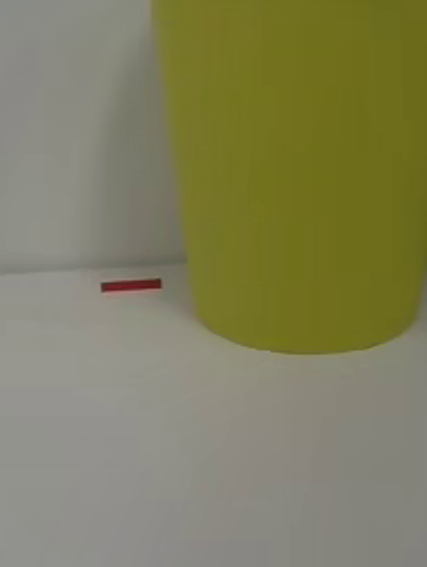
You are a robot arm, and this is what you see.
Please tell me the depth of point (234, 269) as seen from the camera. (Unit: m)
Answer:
Roughly 0.496 m.
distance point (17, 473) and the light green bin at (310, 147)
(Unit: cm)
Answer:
The distance is about 23.0 cm.
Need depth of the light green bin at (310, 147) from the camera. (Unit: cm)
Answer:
Approximately 44.5 cm.
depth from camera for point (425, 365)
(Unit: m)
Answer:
It's 0.486 m away.
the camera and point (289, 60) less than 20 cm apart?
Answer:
no
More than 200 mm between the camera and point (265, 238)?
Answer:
yes
